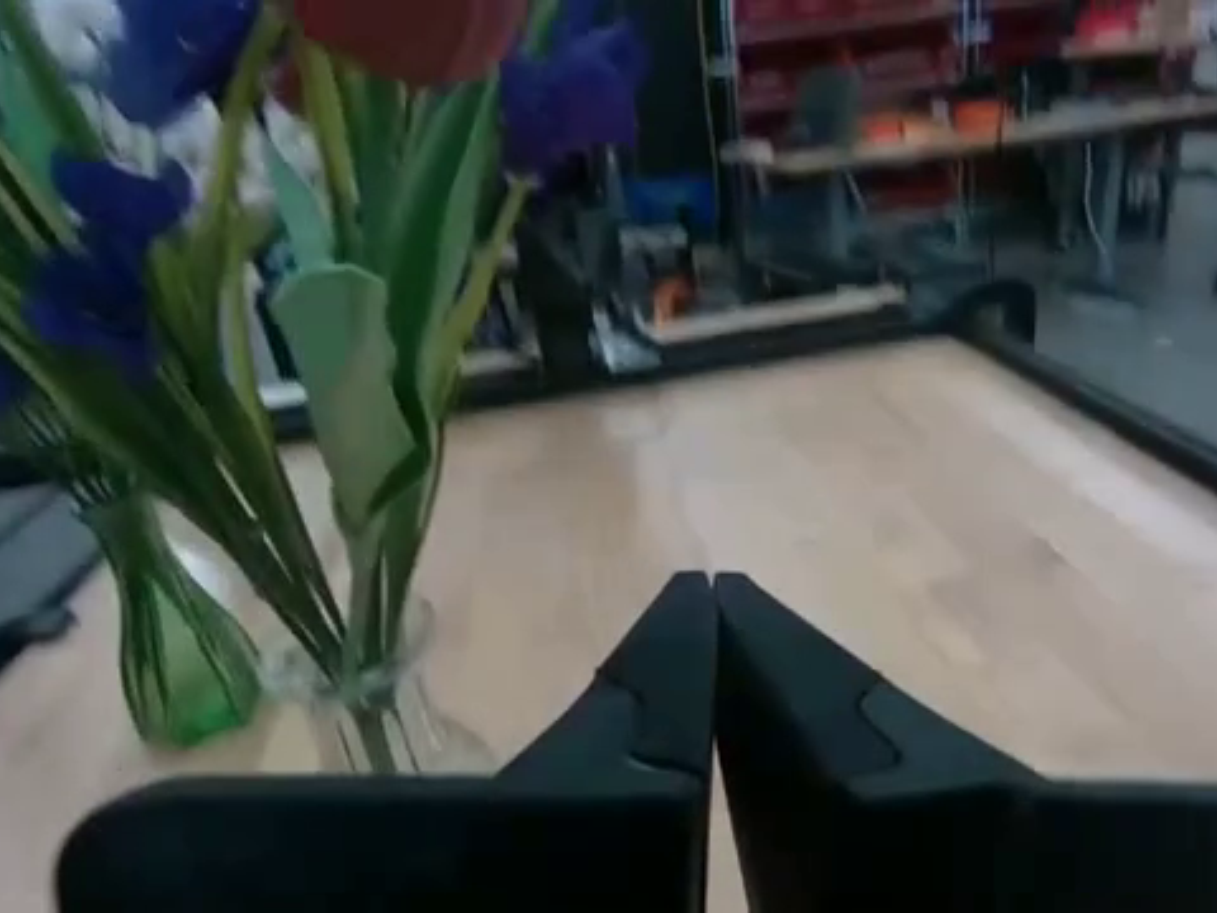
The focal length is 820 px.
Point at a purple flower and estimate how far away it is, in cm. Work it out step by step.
Position in the image: (90, 292)
Opposite edges: (91, 351), (123, 171)
Span in pixels = √((123 - 91)² + (351 - 171)²) = 183 px
Real span ≈ 3.5 cm
Distance = focal length × real span / span in pixels = 820 × 3.5 / 183 = 15.7 cm
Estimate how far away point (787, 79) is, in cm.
325.8
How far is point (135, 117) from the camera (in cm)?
14.9
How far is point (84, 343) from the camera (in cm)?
15.6
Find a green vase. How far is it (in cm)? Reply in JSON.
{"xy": [191, 688], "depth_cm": 40.2}
